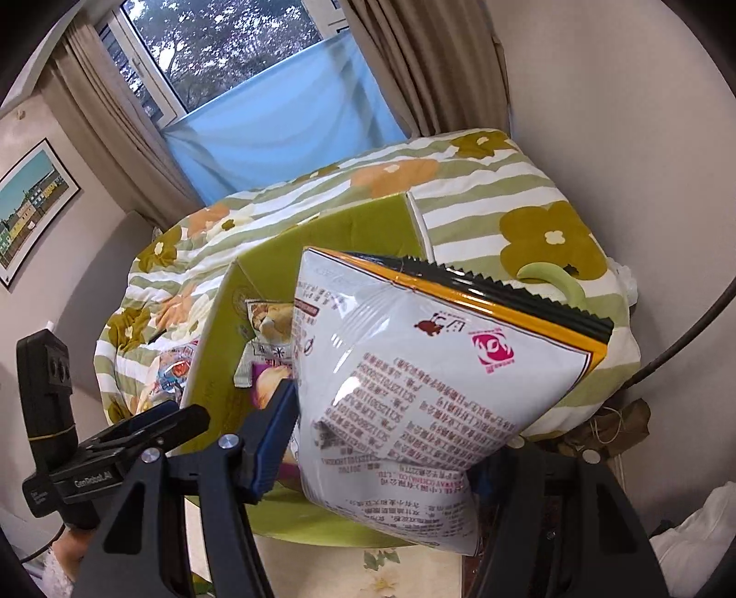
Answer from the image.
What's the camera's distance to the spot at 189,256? ~1141 millimeters
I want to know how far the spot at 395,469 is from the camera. ~75 millimeters
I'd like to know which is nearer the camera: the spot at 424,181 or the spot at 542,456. The spot at 542,456
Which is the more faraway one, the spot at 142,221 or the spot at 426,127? The spot at 142,221
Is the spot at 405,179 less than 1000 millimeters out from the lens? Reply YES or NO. YES
